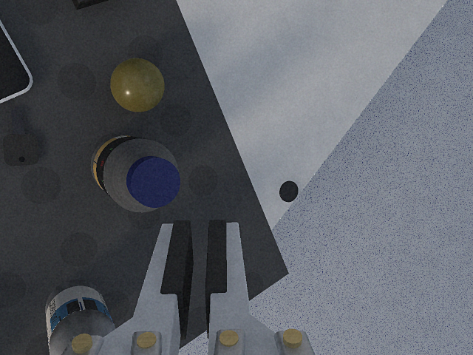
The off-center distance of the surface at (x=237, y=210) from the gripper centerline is 0.019 m to the right.
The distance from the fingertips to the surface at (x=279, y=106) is 0.270 m.
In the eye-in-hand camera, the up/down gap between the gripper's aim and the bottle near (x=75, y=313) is 0.118 m down.
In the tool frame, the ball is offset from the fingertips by 0.053 m to the left, 0.011 m up and 0.175 m forward.
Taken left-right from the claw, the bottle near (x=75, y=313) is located 0.091 m to the left.
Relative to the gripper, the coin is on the right.
